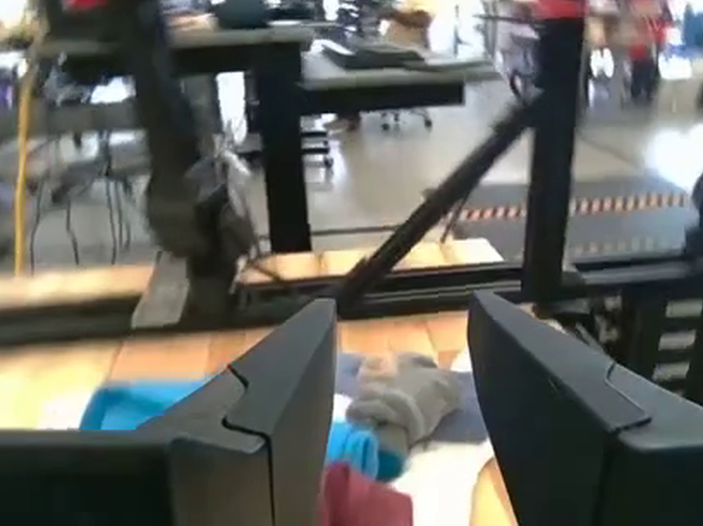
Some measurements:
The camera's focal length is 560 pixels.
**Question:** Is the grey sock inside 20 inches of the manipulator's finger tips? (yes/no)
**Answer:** yes

